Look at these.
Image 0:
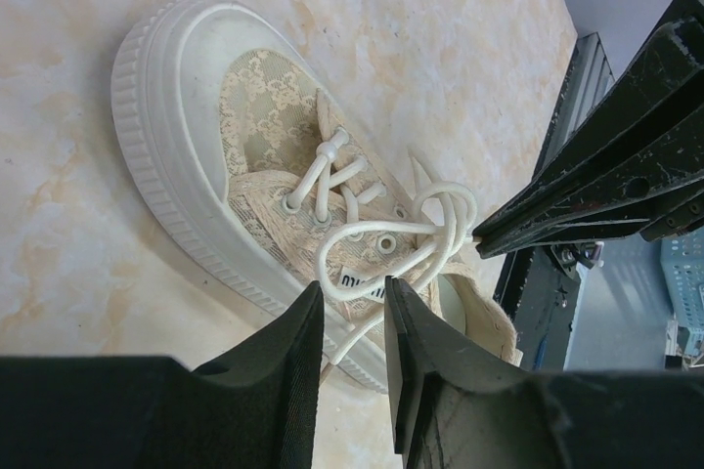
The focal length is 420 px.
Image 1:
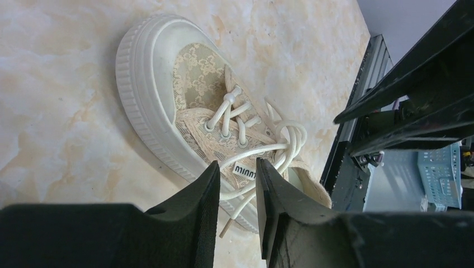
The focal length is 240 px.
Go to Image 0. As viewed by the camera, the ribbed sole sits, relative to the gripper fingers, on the left.
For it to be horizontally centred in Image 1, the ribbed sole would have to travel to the right.
